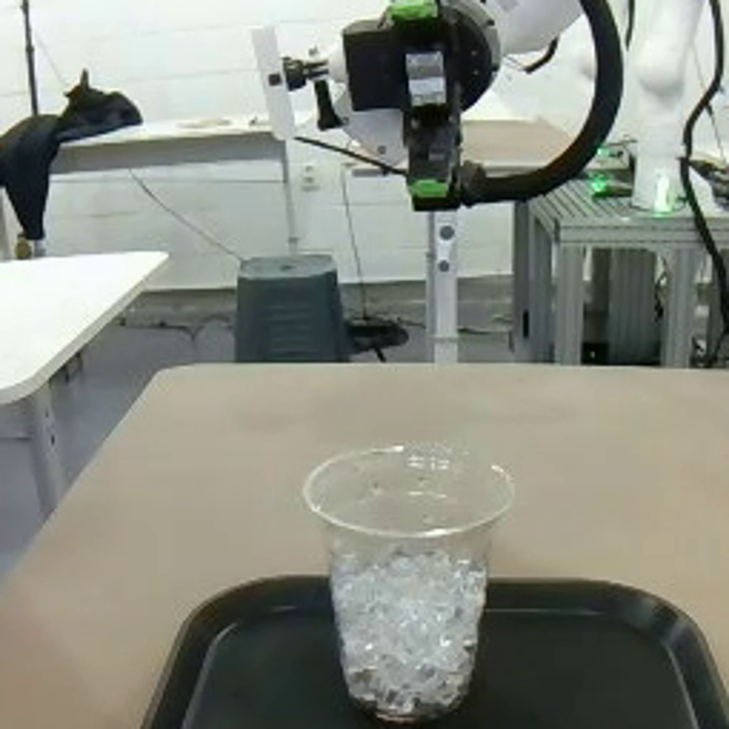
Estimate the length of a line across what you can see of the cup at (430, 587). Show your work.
True size ≈ 12.4 cm
Opposite edges: (398, 446), (457, 705)
Size in the image = √((457 − 398)² + (705 − 446)²) = 266 px
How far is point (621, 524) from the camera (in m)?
0.631
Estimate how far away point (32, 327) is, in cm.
109.0
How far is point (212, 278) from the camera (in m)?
3.963
